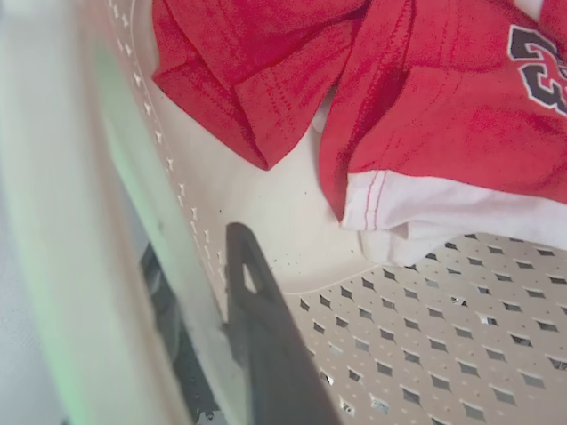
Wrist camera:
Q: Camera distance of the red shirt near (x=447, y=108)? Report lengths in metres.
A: 0.221 m
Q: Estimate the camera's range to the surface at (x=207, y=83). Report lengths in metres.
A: 0.232 m
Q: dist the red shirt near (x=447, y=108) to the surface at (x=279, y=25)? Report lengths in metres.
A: 0.091 m
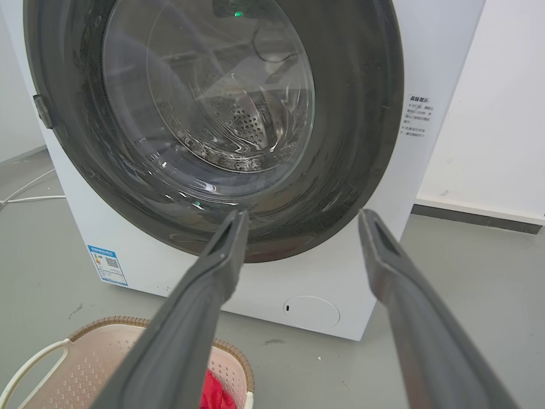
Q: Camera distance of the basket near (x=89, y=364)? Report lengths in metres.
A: 0.482 m
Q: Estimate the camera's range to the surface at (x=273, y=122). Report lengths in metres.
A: 0.424 m
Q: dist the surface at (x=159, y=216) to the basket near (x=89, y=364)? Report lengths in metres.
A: 0.271 m
